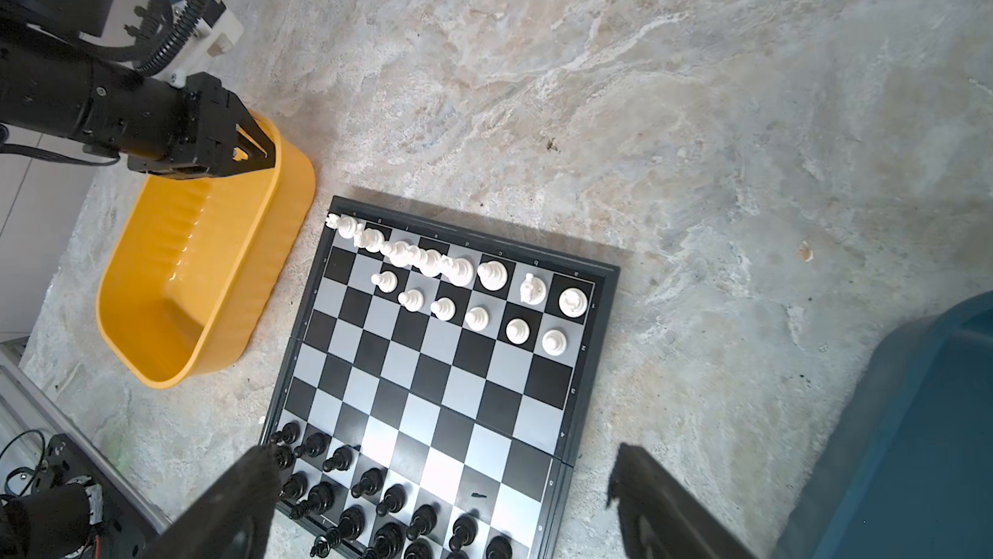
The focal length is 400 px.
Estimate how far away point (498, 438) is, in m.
0.282
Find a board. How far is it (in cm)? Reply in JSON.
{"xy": [457, 409], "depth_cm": 29.6}
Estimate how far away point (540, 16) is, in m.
0.353
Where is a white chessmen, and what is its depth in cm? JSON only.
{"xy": [573, 302], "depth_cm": 27.4}
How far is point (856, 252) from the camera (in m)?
0.245
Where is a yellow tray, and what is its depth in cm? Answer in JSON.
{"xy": [208, 234], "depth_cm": 45.4}
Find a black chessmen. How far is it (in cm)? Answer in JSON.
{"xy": [369, 485], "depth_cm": 30.3}
